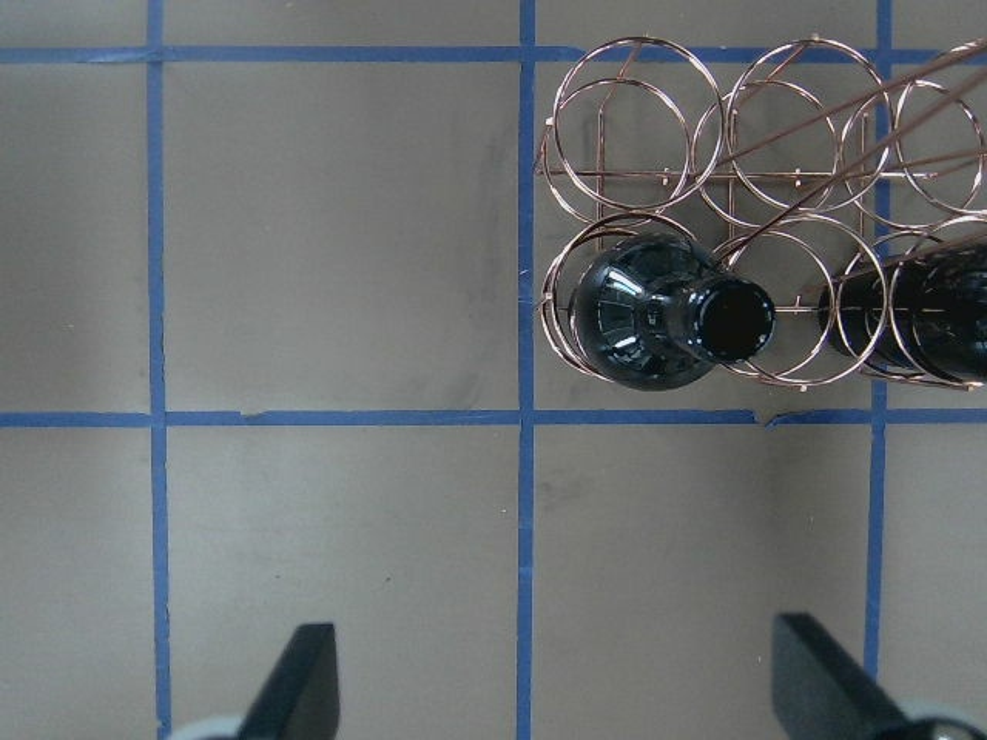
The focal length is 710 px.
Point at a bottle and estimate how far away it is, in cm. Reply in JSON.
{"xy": [659, 315], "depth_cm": 27.7}
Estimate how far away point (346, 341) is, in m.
0.474
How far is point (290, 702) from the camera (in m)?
0.114
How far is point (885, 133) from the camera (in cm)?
47.3
